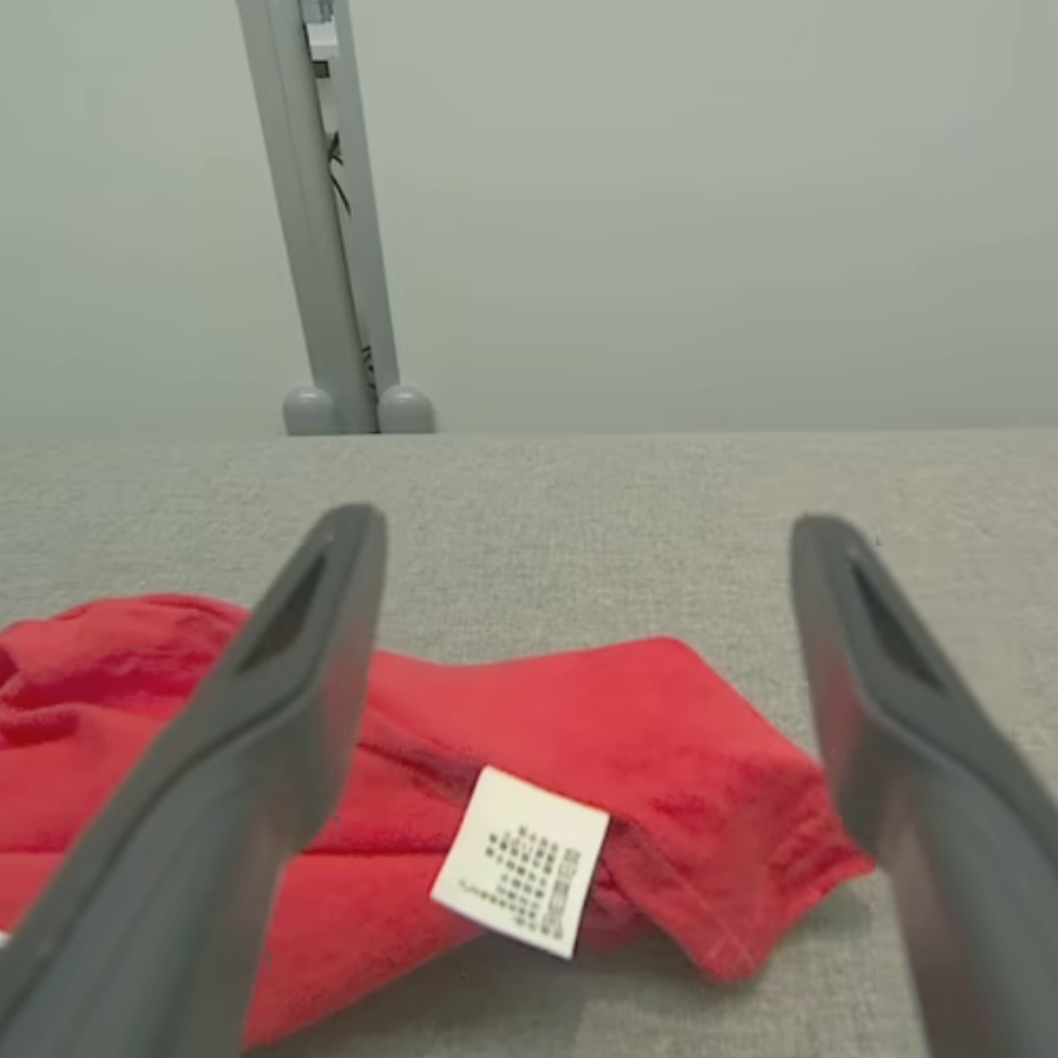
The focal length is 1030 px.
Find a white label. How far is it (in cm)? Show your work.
Pixel: (515, 872)
Opposite edges: (499, 930), (552, 794)
Apparent size = sqrt((552 - 499)^2 + (930 - 794)^2) = 146 px
Actual size ≈ 2.6 cm
Distance from the camera = focal length * actual size / apparent size = 1030 * 2.6 / 146 = 18.3 cm
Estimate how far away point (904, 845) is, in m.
0.077
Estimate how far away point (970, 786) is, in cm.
7.5
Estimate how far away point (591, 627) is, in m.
0.310
